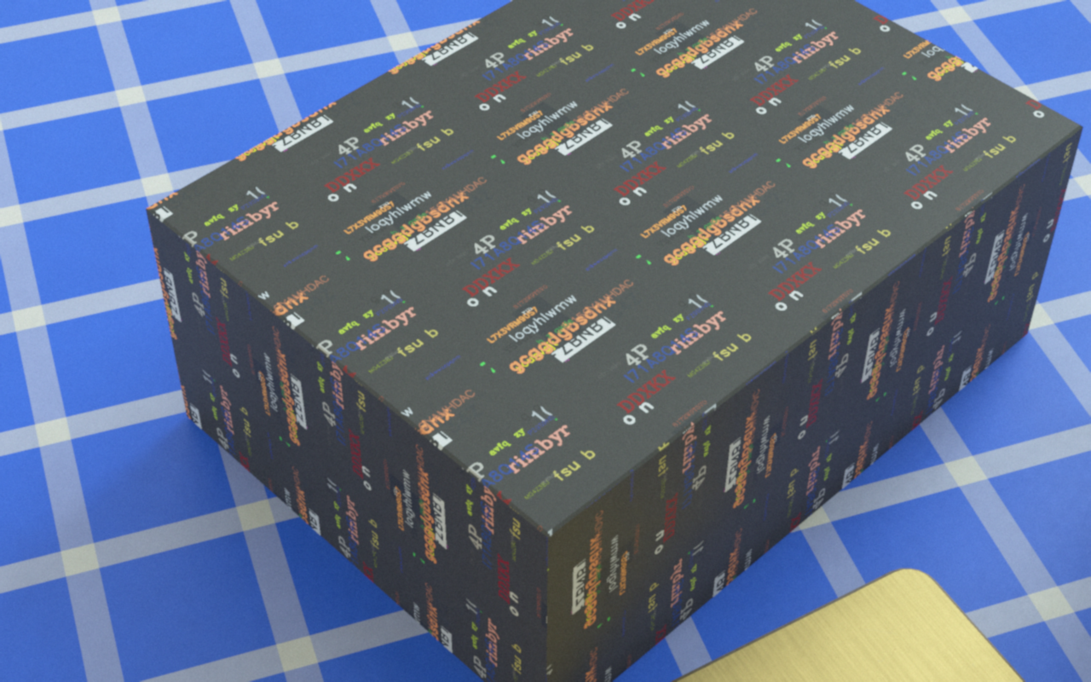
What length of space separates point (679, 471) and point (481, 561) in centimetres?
5.8

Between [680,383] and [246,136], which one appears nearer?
[680,383]

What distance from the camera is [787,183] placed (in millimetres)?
557

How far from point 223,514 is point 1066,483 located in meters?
0.27

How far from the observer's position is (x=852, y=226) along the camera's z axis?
21.43 inches

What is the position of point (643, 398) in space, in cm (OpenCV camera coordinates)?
(2.6, 1.5, 49.8)

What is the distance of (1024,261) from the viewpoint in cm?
60.3

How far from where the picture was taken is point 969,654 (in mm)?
538

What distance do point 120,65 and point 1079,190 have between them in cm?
37.0

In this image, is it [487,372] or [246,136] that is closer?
[487,372]

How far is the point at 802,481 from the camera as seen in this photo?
567 mm

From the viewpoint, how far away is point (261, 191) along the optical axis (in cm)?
55.4

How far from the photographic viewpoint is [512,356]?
50.8 centimetres

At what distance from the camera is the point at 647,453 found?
0.48 meters

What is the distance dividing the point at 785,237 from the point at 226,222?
160 millimetres

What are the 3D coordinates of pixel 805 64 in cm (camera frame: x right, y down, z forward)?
(8.2, -8.7, 59.7)

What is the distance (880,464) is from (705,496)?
0.10 m

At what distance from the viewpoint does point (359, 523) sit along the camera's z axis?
55.2 cm

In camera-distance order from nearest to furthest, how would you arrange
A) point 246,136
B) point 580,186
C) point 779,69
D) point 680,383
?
point 680,383 < point 580,186 < point 779,69 < point 246,136

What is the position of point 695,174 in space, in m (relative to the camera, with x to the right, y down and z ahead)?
(0.044, -0.049, 0.560)

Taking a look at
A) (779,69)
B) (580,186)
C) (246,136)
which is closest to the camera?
(580,186)

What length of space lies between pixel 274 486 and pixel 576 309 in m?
0.13
